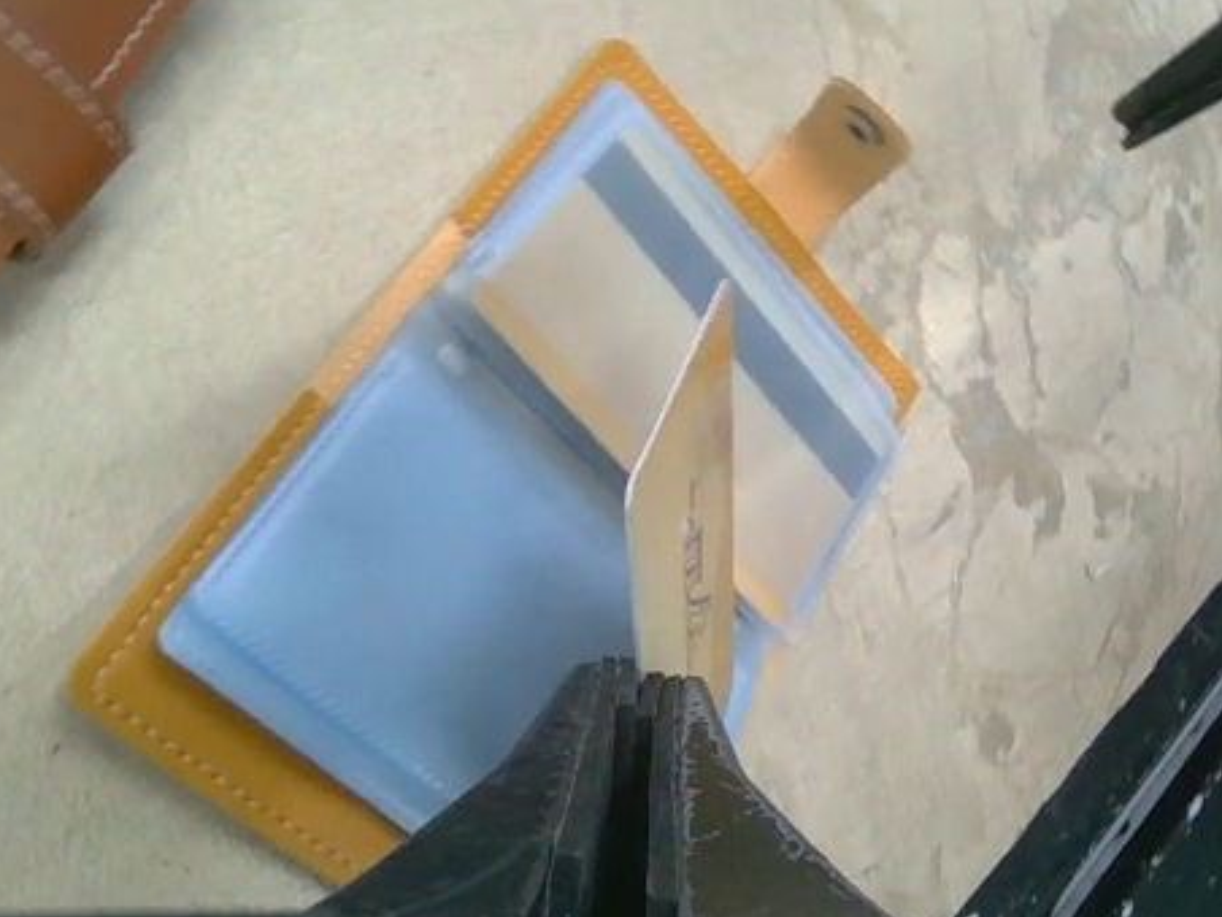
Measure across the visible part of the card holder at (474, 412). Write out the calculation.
Real size ≈ 16.4 cm
Opposite edges: (251, 828), (875, 109)
Size in the image = sqrt((875 - 251)^2 + (828 - 109)^2) = 952 px
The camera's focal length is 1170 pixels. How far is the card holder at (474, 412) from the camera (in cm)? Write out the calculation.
Distance from the camera = focal length * real size / size in the image = 1170 * 16.4 / 952 = 20.2 cm
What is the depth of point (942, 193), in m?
0.297
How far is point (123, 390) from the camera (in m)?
0.170
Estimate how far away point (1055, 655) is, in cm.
29.7
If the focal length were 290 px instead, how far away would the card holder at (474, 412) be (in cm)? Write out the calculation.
Distance from the camera = focal length * real size / size in the image = 290 * 16.4 / 952 = 5.0 cm
